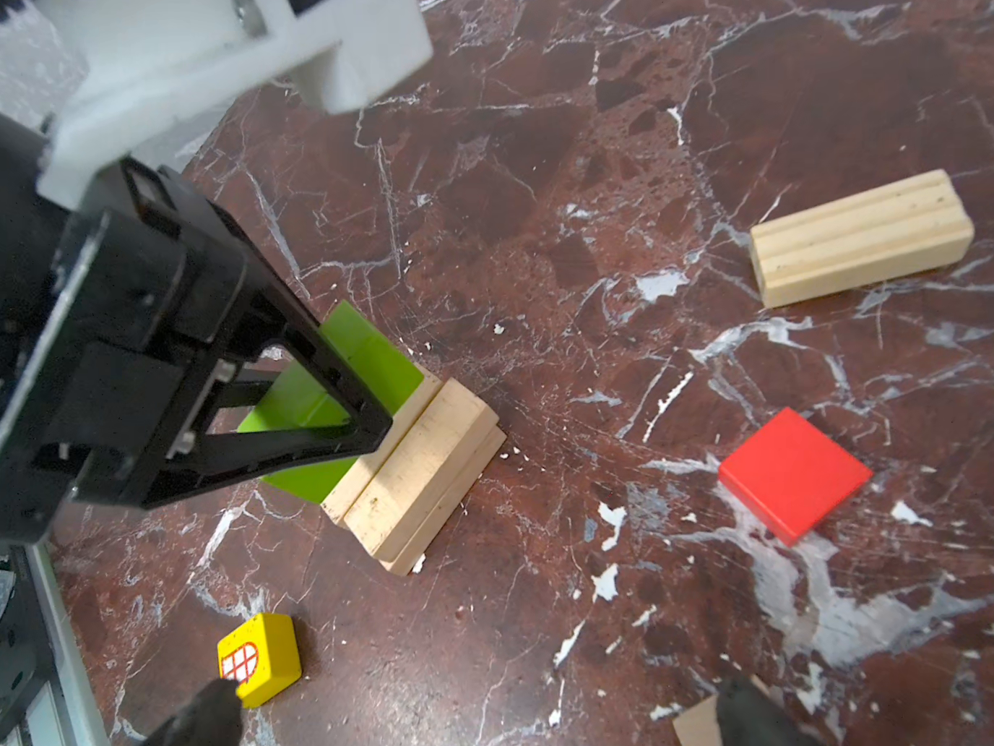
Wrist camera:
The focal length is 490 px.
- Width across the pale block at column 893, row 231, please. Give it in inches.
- ~1.2 inches
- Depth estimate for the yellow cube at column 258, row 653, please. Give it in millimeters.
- ~218 millimeters
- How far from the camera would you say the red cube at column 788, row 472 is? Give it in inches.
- ~6.2 inches
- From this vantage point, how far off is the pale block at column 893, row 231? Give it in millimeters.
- ~170 millimeters
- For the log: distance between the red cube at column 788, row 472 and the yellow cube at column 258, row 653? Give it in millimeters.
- ~222 millimeters
